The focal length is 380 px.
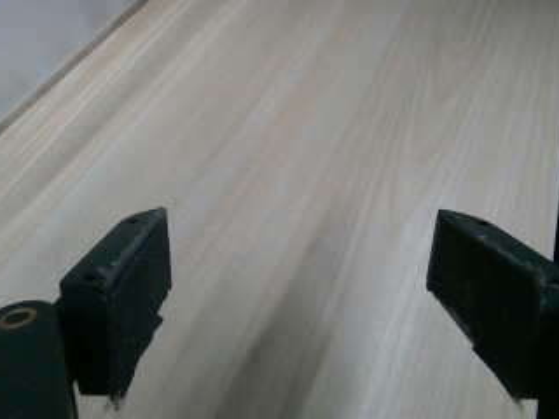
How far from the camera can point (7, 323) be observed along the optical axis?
60 millimetres

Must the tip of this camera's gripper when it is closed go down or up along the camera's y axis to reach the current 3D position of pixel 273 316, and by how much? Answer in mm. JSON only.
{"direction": "down", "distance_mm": 31}

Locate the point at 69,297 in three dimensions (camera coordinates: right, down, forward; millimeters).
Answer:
(-36, 15, 63)

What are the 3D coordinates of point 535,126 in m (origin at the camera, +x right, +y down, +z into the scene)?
(0.135, -0.044, 0.203)

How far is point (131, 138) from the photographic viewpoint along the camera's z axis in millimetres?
155

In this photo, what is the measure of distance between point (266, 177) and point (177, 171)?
0.120 feet

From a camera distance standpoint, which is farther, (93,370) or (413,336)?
(413,336)

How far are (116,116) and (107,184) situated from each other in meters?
0.033

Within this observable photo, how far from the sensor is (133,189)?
0.480 feet

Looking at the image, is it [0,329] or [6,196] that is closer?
[0,329]

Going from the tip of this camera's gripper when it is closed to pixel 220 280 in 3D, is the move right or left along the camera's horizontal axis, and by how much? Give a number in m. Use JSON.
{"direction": "left", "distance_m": 0.027}

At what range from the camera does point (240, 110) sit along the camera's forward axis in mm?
172

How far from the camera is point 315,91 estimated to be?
18.5cm

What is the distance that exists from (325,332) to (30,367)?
10.3 cm

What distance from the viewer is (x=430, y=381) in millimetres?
137

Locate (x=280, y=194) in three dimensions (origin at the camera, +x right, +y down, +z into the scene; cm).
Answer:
(0.0, -0.6, 15.8)

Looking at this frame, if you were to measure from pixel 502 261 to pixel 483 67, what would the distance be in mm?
188

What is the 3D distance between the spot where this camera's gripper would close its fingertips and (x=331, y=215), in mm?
47

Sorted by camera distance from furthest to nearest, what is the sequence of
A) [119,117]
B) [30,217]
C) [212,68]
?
[212,68] → [119,117] → [30,217]

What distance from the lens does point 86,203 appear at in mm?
140

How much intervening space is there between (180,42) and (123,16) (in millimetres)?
31

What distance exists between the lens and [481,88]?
208 millimetres

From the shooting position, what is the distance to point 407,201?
16.8 cm

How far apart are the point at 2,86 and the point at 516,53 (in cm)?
26.2

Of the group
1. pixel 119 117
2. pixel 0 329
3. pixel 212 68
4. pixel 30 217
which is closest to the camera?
pixel 0 329

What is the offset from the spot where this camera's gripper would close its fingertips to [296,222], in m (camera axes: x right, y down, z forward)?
(0.001, -0.002, 0.040)

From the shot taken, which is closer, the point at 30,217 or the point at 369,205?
the point at 30,217
